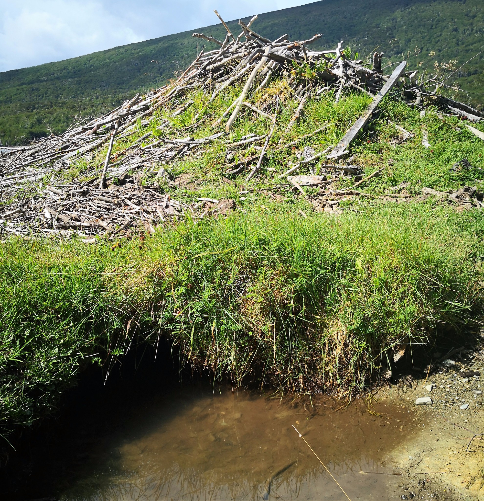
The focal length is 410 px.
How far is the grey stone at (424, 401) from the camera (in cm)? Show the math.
Opposite edges: (415, 401), (432, 401)
Physical size ≈ 14.5 cm
Apparent size = 432 − 415 = 17 px
Distance = focal length × physical size / apparent size = 410 × 14.5 / 17 = 349.7 cm
